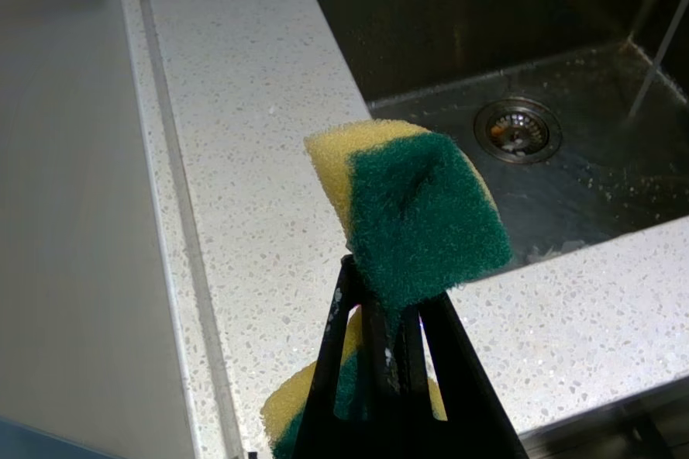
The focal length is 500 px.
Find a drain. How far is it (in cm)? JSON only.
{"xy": [517, 130], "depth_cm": 67.9}
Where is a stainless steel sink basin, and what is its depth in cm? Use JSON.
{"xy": [514, 74], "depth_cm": 71.5}
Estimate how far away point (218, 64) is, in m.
0.444
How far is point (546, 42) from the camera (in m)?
0.695
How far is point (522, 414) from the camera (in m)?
0.289
